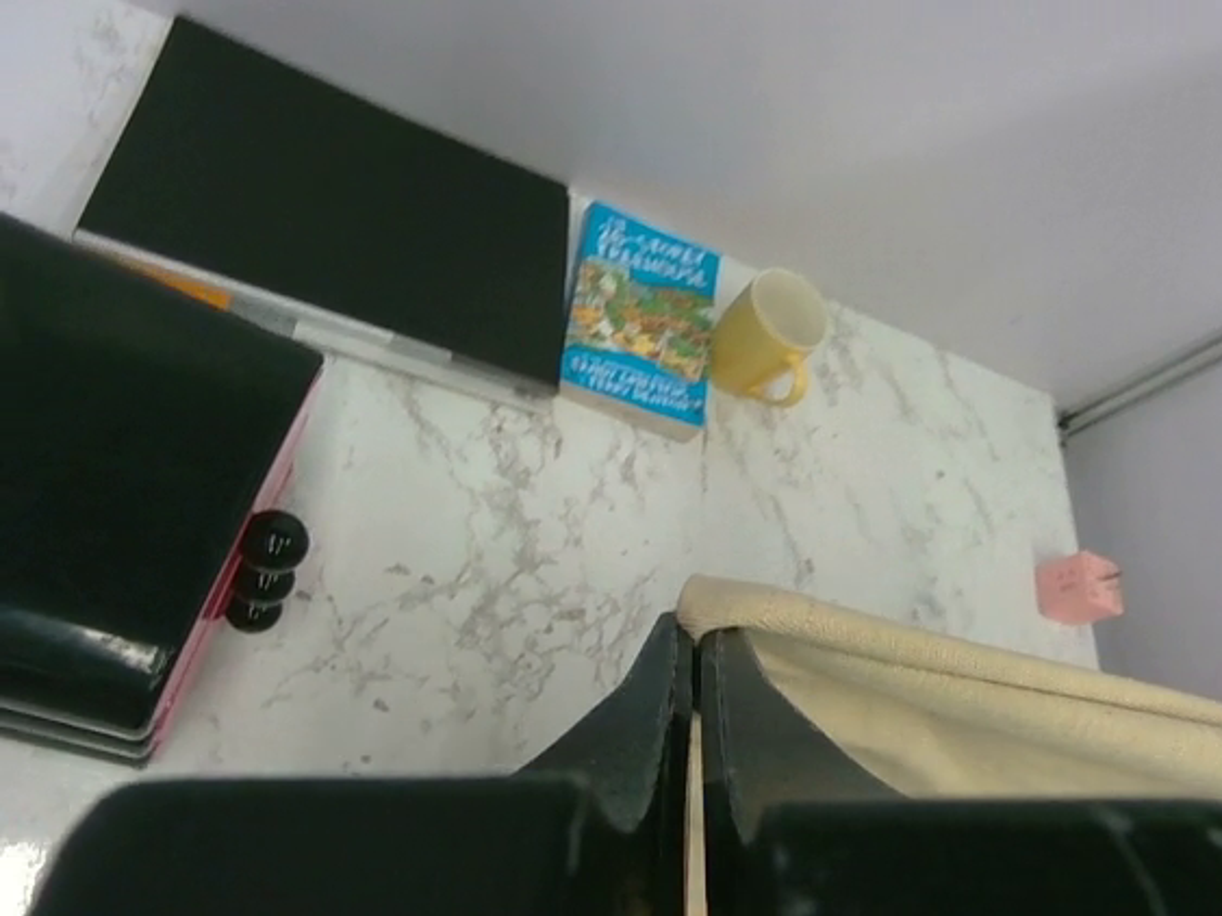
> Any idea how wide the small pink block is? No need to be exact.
8 cm
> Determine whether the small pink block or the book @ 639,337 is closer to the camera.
the book
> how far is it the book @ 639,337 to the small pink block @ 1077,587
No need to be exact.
53 cm
